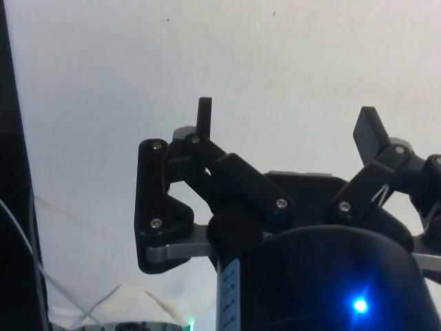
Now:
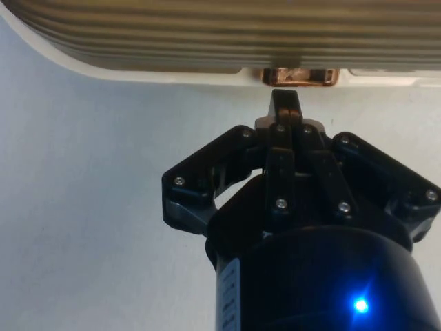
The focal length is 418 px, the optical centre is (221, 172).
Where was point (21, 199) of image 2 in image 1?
[44, 50]
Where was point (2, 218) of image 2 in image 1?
[29, 69]
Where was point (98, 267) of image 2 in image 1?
[118, 114]
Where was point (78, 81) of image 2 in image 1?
out of view
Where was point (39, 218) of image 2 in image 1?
[61, 69]
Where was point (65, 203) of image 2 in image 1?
[82, 53]
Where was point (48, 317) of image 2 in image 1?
[80, 159]
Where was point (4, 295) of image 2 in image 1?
[40, 140]
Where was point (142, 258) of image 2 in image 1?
[154, 104]
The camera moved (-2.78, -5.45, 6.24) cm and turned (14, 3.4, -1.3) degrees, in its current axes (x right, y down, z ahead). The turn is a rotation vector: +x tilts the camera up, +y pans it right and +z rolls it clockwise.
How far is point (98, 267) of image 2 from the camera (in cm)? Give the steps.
In image 1: (118, 114)
Lens distortion: small
Without the rotation = (118, 114) rotated by (-14, -3.4, 1.3) degrees = (92, 214)
Parallax in y = 214 - 267 = -53 px
Pixels from centre = 214 - 172 = 42 px
Depth = (focal length * move down - pixels from centre * move ahead) / parallax = (418 * (-5.45) - 42 * 6.24) / (-53) = (-2278.1 - 262.08) / (-53) = -2540.18 / (-53) = 47.9 cm
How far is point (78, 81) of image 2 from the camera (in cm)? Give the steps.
In image 1: out of view, so can't triangulate
Depth by eye: about 40.3 cm
